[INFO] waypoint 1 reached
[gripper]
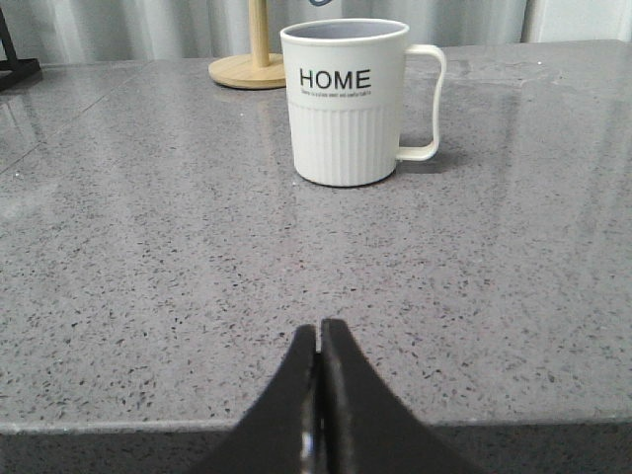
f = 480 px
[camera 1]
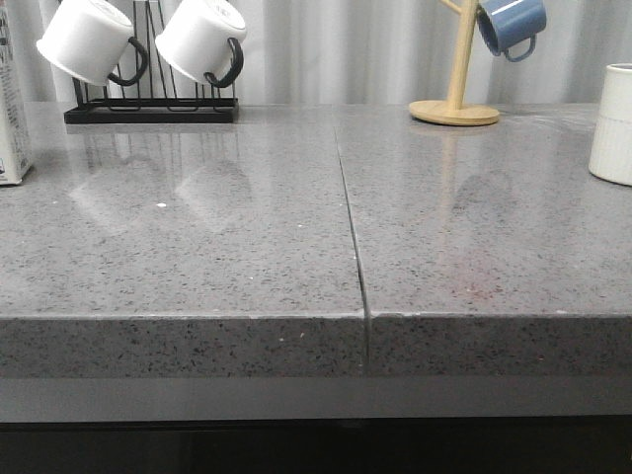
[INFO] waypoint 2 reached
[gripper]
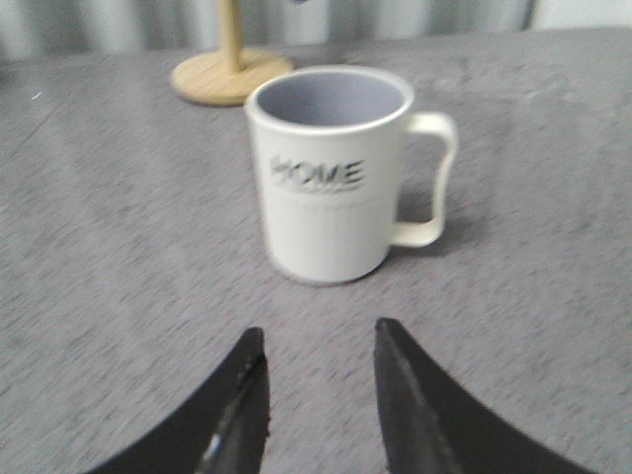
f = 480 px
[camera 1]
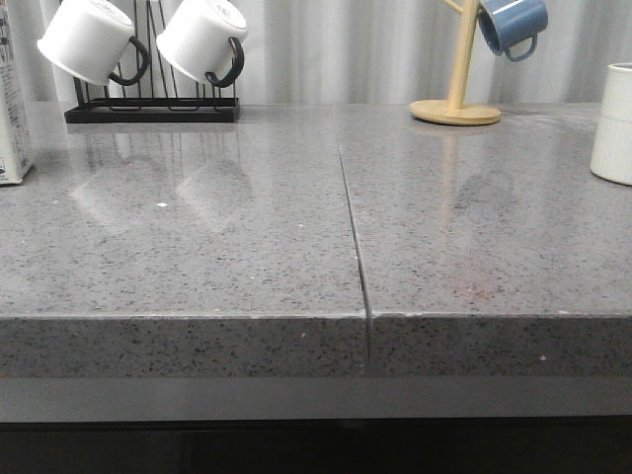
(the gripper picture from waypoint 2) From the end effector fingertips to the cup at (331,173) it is one hundred twenty-eight millimetres.
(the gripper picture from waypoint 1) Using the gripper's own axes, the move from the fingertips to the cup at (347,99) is seventeen millimetres to the right, thirty-eight millimetres up and two hundred thirteen millimetres forward.
